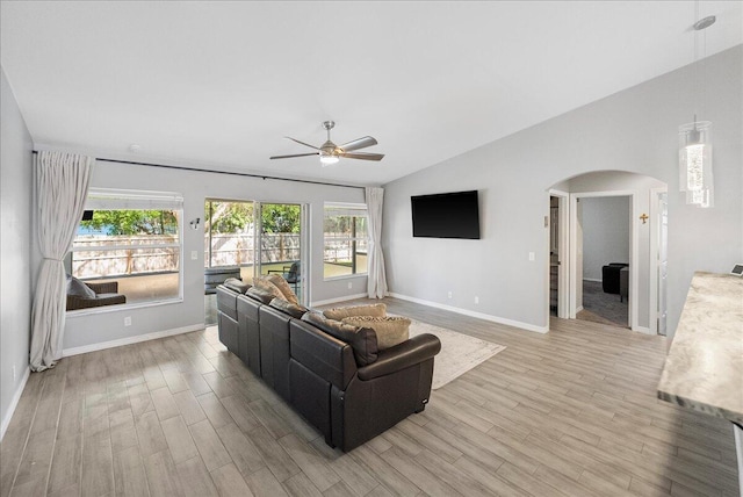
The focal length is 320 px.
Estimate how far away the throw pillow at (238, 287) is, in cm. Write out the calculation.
Edges: (224, 280), (247, 290)
Physical span: about 31.3 cm
Span in the image = sqrt((247 - 224)^2 + (290 - 280)^2) = 25 px
Depth = focal length * physical span / span in the image = 320 * 31.3 / 25 = 400.6 cm
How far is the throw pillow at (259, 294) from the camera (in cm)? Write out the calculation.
Edges: (247, 289), (271, 300)
Physical span: about 28.8 cm
Span in the image = sqrt((271 - 247)^2 + (300 - 289)^2) = 26 px
Depth = focal length * physical span / span in the image = 320 * 28.8 / 26 = 354.5 cm
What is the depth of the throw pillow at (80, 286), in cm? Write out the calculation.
Edges: (67, 287), (95, 294)
Physical span: about 38.2 cm
Span in the image = sqrt((95 - 67)^2 + (294 - 287)^2) = 29 px
Depth = focal length * physical span / span in the image = 320 * 38.2 / 29 = 421.5 cm
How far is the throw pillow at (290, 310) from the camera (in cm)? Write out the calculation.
Edges: (270, 301), (303, 314)
Physical span: about 33.1 cm
Span in the image = sqrt((303 - 270)^2 + (314 - 301)^2) = 35 px
Depth = focal length * physical span / span in the image = 320 * 33.1 / 35 = 302.6 cm
